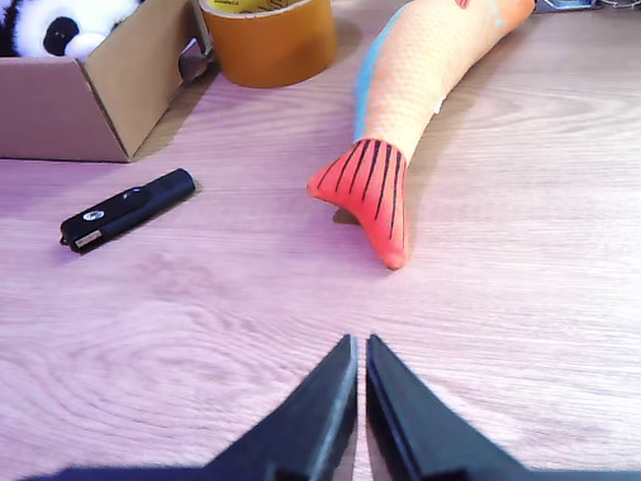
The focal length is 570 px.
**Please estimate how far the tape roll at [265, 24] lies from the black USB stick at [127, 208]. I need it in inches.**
6 inches

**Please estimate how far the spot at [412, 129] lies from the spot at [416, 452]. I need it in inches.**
9 inches

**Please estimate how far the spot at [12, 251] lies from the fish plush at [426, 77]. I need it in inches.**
9 inches

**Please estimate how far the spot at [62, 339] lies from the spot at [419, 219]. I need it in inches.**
7 inches

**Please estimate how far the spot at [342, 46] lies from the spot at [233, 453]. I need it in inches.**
15 inches

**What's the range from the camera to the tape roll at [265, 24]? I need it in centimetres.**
36 centimetres

